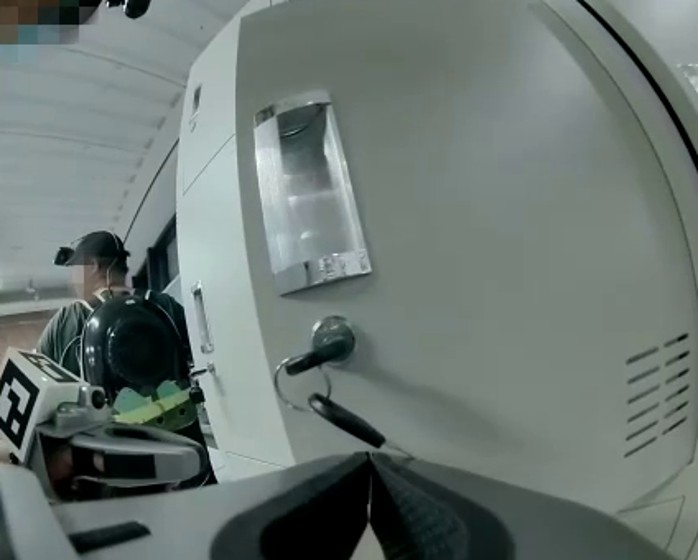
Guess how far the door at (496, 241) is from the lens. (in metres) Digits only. 0.151
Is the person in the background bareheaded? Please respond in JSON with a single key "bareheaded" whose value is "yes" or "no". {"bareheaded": "no"}
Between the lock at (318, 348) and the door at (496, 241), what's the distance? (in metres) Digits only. 0.165
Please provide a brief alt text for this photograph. Key in a locker door lock
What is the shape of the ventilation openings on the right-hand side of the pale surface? The ventilation openings are narrow, elongated slots.
